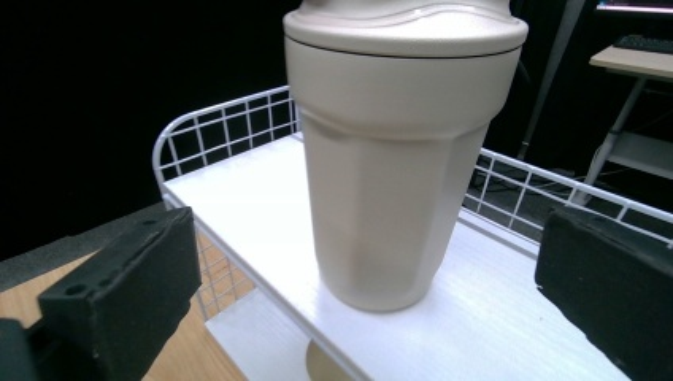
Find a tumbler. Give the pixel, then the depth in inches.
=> (397, 159), 5.0in
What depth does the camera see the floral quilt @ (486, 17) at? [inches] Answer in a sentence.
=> I don't see any floral quilt in this image.
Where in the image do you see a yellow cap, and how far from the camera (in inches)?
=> I can't tell, because I don't see any yellow cap.
